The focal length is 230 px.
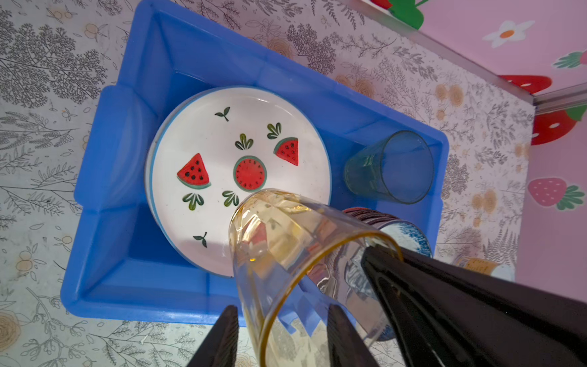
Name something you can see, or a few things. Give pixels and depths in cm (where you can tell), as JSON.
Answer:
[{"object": "watermelon plate", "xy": [215, 144], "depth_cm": 25.8}, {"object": "amber tumbler", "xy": [285, 249]}, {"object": "green tumbler", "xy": [389, 167]}, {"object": "blue plastic bin", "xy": [117, 186], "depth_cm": 18.6}]

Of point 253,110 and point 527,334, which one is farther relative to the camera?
point 253,110

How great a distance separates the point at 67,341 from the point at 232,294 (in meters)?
0.193

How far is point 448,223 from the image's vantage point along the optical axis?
450 mm

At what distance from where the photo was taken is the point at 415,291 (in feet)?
0.339

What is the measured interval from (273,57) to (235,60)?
3.9 centimetres

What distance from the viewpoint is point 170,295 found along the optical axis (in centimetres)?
20.3

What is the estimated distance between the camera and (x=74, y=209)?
0.238 m

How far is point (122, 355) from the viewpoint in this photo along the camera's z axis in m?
0.254

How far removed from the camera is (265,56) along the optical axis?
215mm

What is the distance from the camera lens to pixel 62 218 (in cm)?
23.4

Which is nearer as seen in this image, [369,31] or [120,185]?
[120,185]

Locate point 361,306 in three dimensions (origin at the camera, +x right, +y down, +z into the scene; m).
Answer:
(0.040, 0.068, 0.134)

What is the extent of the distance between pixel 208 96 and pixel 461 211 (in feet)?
1.643

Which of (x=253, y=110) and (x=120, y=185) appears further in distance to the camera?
(x=253, y=110)

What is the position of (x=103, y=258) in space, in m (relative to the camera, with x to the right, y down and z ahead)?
(-0.169, 0.062, 0.191)

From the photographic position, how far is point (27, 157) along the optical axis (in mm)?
224

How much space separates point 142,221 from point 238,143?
0.461 ft
